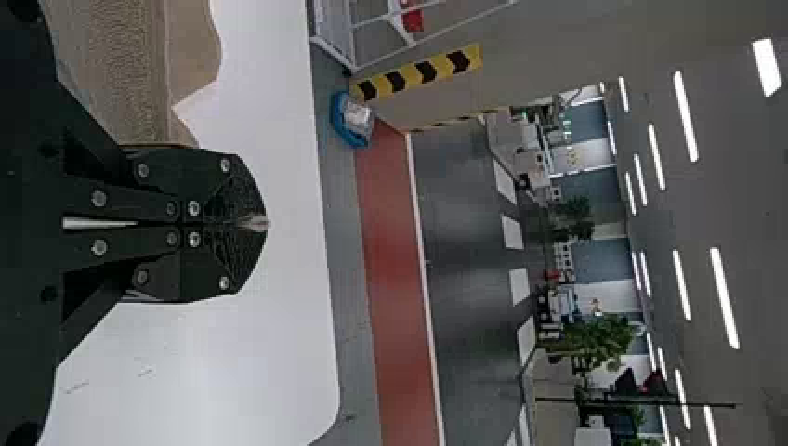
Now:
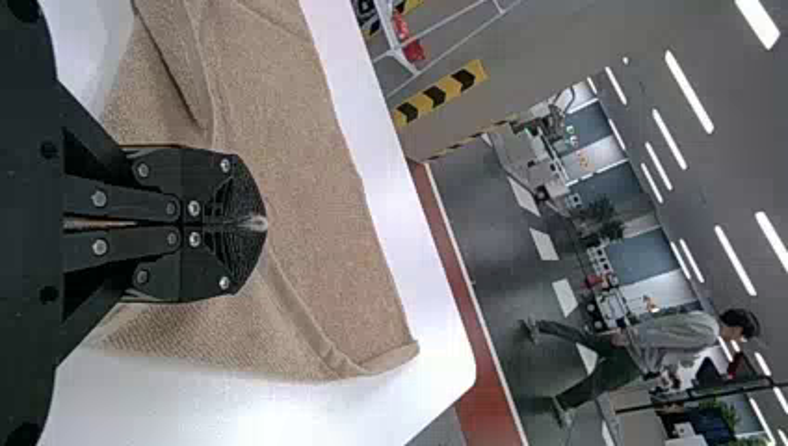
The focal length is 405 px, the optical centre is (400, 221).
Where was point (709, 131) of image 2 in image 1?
[693, 159]
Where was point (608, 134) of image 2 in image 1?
[603, 136]
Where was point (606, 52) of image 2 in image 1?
[608, 69]
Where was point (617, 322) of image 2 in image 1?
[562, 318]
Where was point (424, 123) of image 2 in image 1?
[410, 97]
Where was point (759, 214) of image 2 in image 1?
[714, 249]
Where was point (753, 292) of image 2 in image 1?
[689, 317]
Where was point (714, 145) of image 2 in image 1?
[695, 175]
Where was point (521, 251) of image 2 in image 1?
[486, 235]
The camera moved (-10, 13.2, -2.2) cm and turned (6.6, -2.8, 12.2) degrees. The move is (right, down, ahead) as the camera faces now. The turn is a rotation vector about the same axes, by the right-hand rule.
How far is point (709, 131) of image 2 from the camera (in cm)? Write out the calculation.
Match in image 1: (693, 159)
Lens distortion: small
With the camera's turn undone = (693, 159) rotated by (-6.6, 2.8, -12.2) degrees = (702, 141)
Shift in y = 141 − 131 = 10 px
Pixels from centre = 141 − 221 = -80 px
Depth = (focal length × move down − pixels from centre × move ahead) / shift = (405 × 13.2 − (-80) × (-2.2)) / 10 = (5346 − 176) / 10 = 5170 / 10 = 517.0 cm
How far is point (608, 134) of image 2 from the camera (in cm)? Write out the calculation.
Match in image 1: (603, 136)
Lens distortion: small
With the camera's turn undone = (603, 136) rotated by (-6.6, 2.8, -12.2) degrees = (605, 139)
Shift in y = 139 − 134 = 5 px, too small to triangulate
Estimated depth ≈ 1051.7 cm
